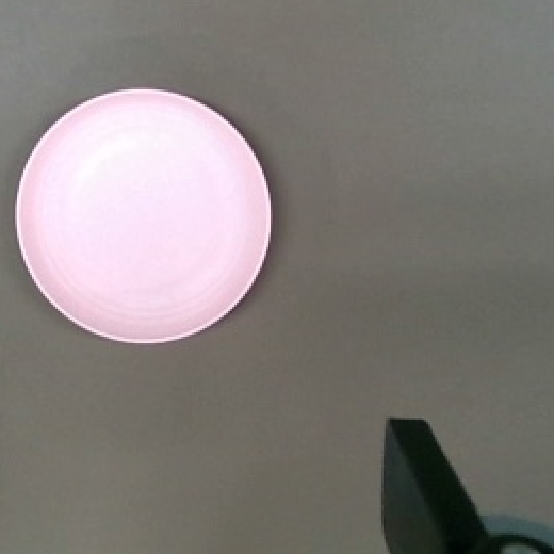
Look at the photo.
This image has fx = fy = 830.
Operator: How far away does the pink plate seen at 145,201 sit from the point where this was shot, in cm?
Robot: 65.8 centimetres
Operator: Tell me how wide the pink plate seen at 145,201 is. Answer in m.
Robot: 0.197 metres
